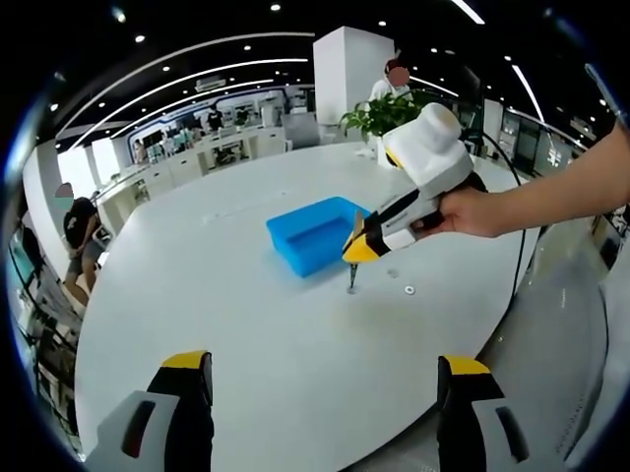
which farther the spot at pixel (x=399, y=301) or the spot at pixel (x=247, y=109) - the spot at pixel (x=247, y=109)
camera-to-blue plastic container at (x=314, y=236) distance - 0.410 metres
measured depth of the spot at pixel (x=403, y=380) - 0.197 metres
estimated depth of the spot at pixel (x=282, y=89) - 4.320 metres
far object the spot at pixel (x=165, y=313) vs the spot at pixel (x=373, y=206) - the spot at pixel (x=373, y=206)
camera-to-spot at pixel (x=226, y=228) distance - 0.461 metres
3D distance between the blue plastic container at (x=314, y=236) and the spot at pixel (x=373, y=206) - 0.191 metres
